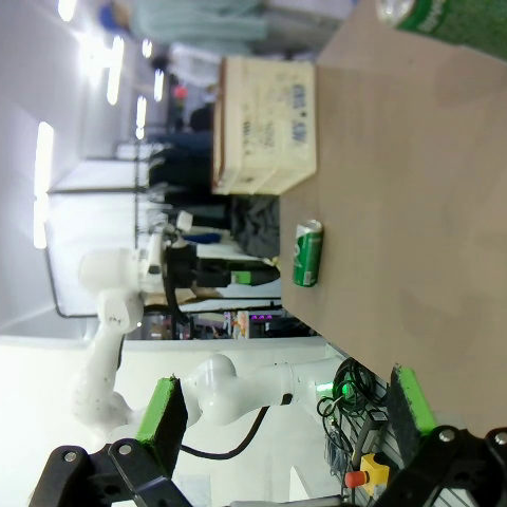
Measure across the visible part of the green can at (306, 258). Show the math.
Physical size ≈ 14.2 cm
Edges: (304, 286), (311, 220)
Size in the image = √((311 - 304)² + (286 - 220)²) = 66 px
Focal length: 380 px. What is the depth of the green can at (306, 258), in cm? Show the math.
Distance = focal length × physical size / size in the image = 380 × 14.2 / 66 = 81.8 cm
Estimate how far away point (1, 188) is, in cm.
200.3
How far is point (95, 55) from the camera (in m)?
2.961
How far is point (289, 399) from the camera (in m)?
0.973
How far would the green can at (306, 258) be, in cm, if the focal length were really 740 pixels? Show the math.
Distance = focal length × physical size / size in the image = 740 × 14.2 / 66 = 159.2 cm
